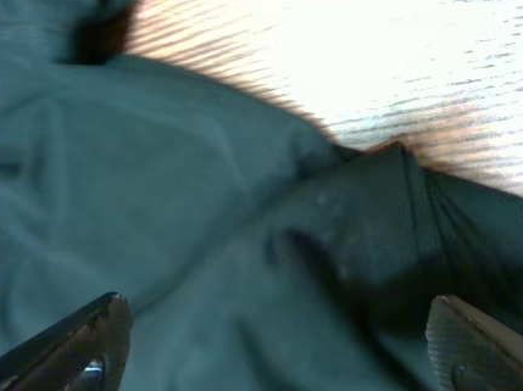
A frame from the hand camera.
If the right half of the photo were blacked out, could you still see the wood grain @ <480, 55>? no
From the camera's perspective, if the gripper moves sideways to knock the wood grain @ <480, 55> aside, is the gripper side farthest from the wood grain @ <480, 55> its right or left? left
